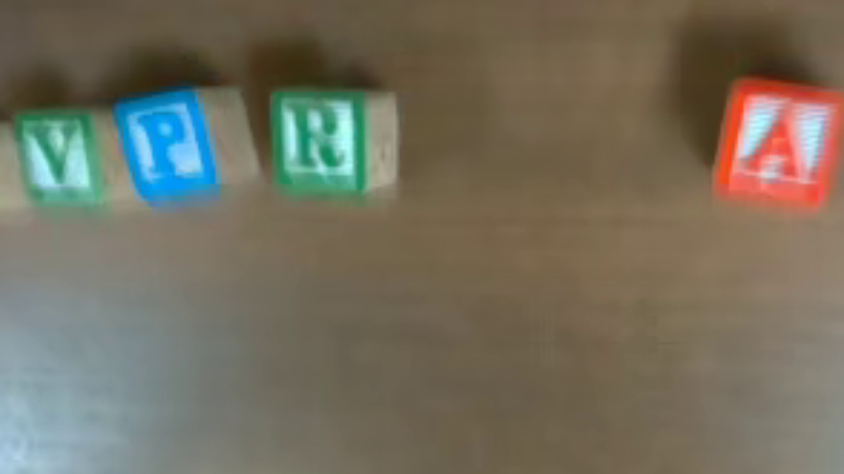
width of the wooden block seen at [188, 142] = 4.0 cm
